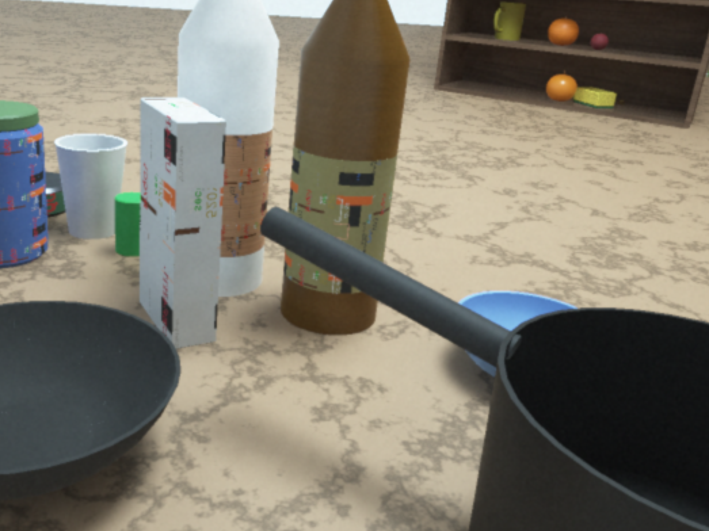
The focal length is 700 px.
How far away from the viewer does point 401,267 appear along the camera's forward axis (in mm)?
768

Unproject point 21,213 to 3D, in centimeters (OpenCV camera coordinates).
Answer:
(-31.6, -4.9, 63.6)

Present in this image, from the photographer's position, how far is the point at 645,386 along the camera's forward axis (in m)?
0.459

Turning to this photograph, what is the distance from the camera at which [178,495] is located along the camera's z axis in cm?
40.8

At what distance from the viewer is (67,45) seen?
2266mm

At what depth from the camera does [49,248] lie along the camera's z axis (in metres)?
0.706

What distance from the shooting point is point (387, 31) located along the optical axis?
0.530 meters

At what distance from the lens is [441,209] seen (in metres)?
0.978

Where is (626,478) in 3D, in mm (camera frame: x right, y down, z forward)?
(171, 134, 474)

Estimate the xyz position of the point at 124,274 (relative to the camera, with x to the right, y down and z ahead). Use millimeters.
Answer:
(-226, 9, 671)

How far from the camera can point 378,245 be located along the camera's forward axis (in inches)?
23.52

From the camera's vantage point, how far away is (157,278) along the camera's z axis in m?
0.564
